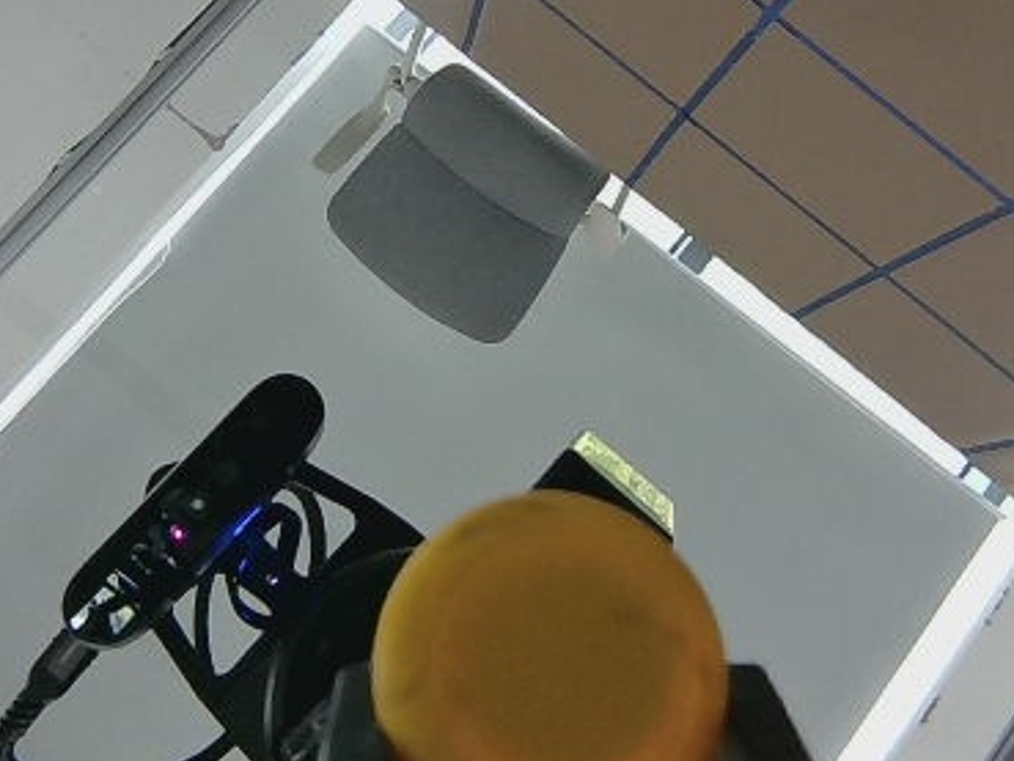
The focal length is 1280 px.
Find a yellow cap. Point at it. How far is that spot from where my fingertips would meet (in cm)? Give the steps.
Where the fingertips would meet: at (552, 743), depth ≈ 16.0 cm
Yellow cap: at (548, 641), depth ≈ 15.2 cm
Ahead = object depth − fingertip depth = 15.2 − 16.0 = -0.8 cm
Right of the fingertips ≈ -0.1 cm
Down from the fingertips ≈ -1.5 cm
Straight-line distance = √(ahead² + right² + down²) = √((-0.8)² + (-0.1)² + (-1.5)²) = 1.7 cm
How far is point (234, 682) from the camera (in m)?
0.34
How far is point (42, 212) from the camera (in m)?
1.33
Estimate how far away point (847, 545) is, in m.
2.58
